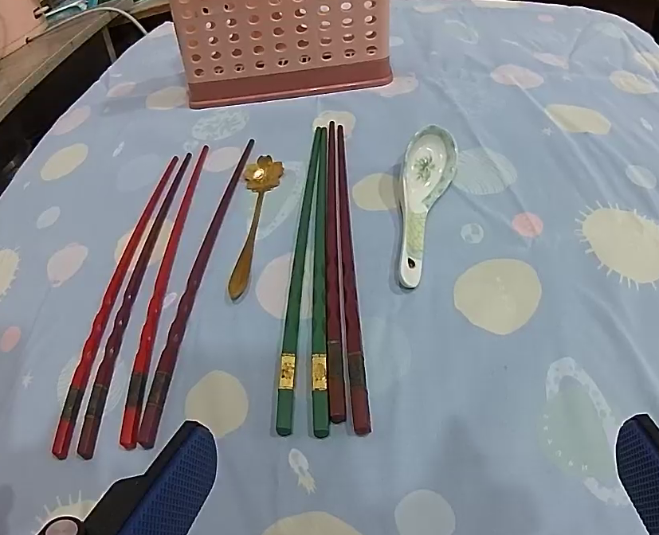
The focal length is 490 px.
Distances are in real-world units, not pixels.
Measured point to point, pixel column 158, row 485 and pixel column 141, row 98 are 45.3 cm apart.
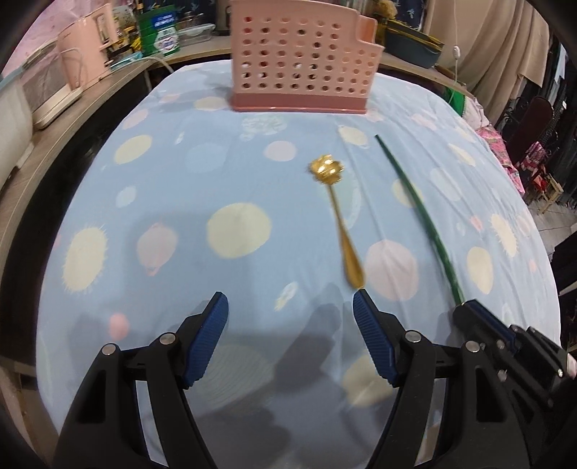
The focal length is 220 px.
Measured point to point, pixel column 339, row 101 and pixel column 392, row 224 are 18.0 cm apart.
